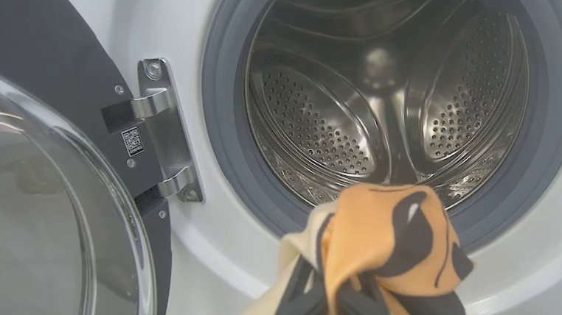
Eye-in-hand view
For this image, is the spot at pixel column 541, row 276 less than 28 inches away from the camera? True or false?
true
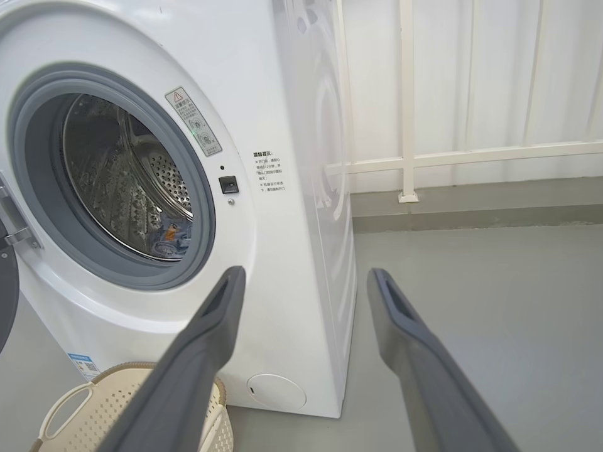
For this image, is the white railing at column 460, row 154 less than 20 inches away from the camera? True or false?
false
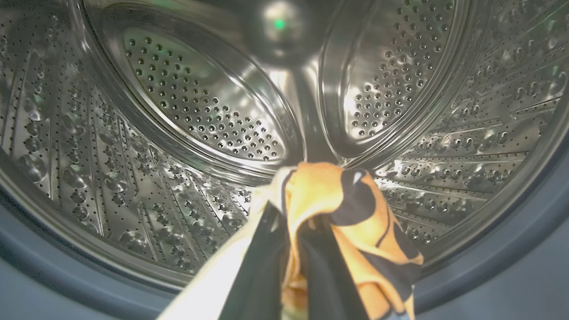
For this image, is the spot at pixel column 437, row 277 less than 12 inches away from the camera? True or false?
true
